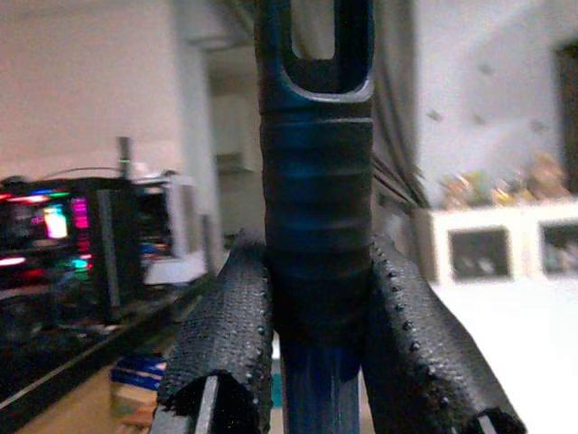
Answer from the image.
How far off is the point at (293,297) from whoever took this picture?
Answer: 7.7 centimetres
Tell me how far into the scene the point at (91,329) sits, measured from the camera.
Answer: 95.0 centimetres
If I'm looking through this camera, how far away is the point at (95,376)?
Answer: 92.4 centimetres
Measure the point at (95,376) to the point at (368,303), straight line.
Answer: 106.6 centimetres
Find the depth of the point at (368,303).
Answer: 7.6 centimetres
Find the depth of the point at (350,221).
Answer: 7.1 centimetres
